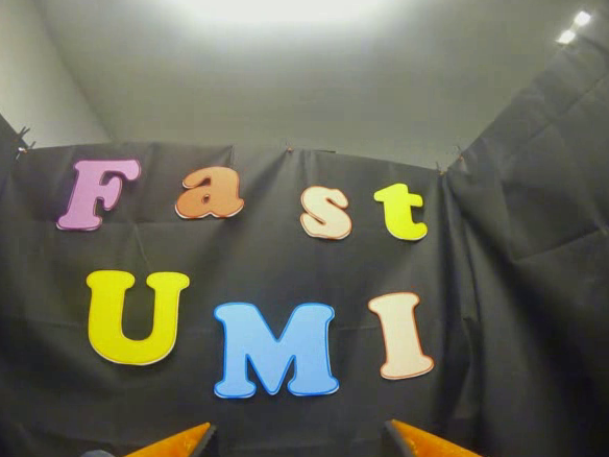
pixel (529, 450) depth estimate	0.54 m.
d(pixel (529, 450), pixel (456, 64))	2.44 m.
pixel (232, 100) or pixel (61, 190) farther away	Pixel (232, 100).
